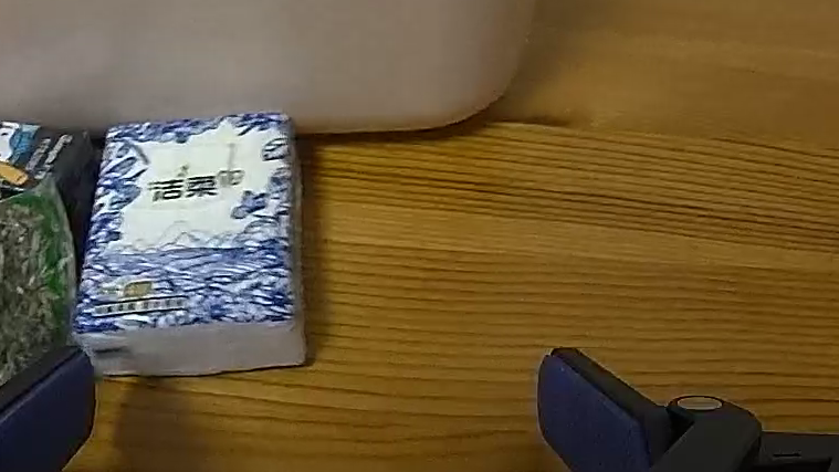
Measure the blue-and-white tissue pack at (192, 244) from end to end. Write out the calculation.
Physical span ≈ 4.8 cm
Opposite edges: (85, 250), (298, 240)
Apparent span = √((298 − 85)² + (250 − 240)²) = 213 px
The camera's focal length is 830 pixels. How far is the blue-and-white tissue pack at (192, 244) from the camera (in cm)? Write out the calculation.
Depth = focal length × physical span / apparent span = 830 × 4.8 / 213 = 18.7 cm
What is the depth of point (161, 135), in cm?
20.4
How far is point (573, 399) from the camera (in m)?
0.116
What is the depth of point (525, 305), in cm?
18.9
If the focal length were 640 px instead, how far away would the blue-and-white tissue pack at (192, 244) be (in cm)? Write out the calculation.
Depth = focal length × physical span / apparent span = 640 × 4.8 / 213 = 14.4 cm
